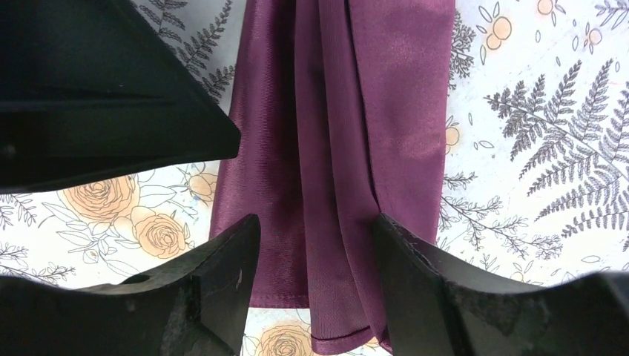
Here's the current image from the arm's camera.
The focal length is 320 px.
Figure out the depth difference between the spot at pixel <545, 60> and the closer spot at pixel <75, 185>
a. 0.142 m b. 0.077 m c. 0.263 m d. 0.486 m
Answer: b.
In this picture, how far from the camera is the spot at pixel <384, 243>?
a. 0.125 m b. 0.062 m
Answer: a.
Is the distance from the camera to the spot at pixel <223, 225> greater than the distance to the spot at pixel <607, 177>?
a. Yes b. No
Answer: b.
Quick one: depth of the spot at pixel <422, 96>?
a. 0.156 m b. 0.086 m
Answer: a.
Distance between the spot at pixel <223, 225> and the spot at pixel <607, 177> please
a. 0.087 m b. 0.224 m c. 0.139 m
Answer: b.
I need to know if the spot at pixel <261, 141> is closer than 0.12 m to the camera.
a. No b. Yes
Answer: a.
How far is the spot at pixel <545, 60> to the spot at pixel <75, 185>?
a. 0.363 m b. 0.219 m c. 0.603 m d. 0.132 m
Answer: b.
